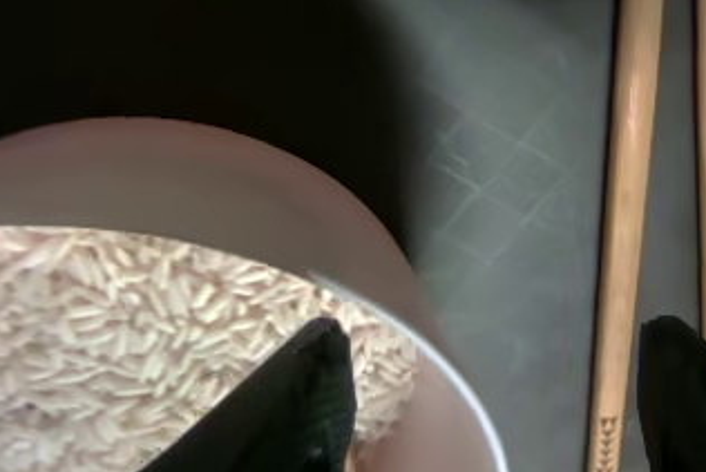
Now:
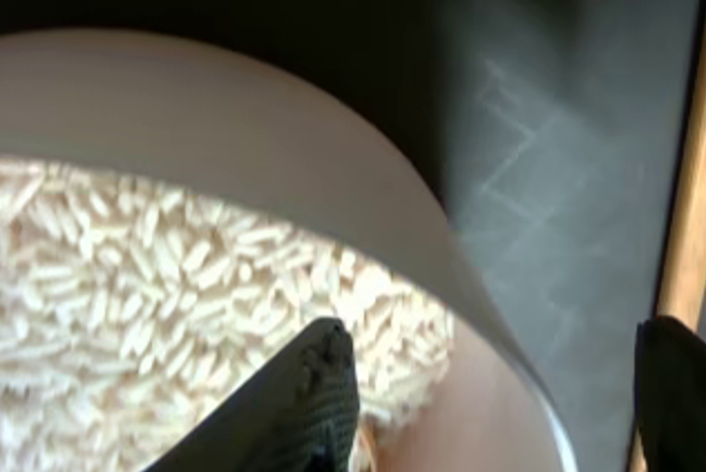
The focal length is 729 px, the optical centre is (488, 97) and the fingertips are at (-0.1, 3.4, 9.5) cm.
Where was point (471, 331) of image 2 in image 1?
[432, 356]
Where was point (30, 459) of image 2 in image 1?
out of view
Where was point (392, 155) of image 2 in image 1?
[359, 210]
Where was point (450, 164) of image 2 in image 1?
[410, 216]
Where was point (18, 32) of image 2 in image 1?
[56, 124]
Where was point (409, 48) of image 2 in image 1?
[372, 124]
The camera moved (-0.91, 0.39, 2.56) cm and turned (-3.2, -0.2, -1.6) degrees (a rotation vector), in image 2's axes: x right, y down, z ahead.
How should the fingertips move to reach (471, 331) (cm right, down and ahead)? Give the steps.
Same point in image 1: (432, 356)
Lens distortion: small
Without the rotation = (432, 356) rotated by (3.2, 0.2, 1.6) degrees = (429, 309)
Shift in x = 429 - 471 = -42 px
Pixels from centre = 429 - 488 = -59 px
Depth = (focal length × move right - pixels from centre × move ahead) / shift = (729 × (-0.91) - (-59) × 2.56) / (-42) = (-663.39 - (-151.04)) / (-42) = -512.35 / (-42) = 12.2 cm
Right of the camera = (x - centre x) × depth / focal length = (471 - 488) × 12.2 / 729 = -0.3 cm
Down from the camera = (y - centre y) × depth / focal length = (331 - 97) × 12.2 / 729 = 3.9 cm
From the fingertips = (right, down, depth) - fingertips = (-0.3, 3.9, 12.2) - (-0.1, 3.4, 9.5) = (-0.2, 0.5, 2.7) cm
Would closing now pinch that exact spot? no
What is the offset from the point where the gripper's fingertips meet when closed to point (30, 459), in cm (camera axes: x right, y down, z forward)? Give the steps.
Same point in image 1: out of view, so can't triangulate
Depth ≈ 12.3 cm
Right of the camera ≈ -7.9 cm
Down from the camera ≈ 6.2 cm
From the fingertips = (right, down, depth) - fingertips = (-7.9, 6.2, 12.3) - (-0.1, 3.4, 9.5) = (-7.8, 2.8, 2.8) cm
Would closing now pinch that exact spot? no
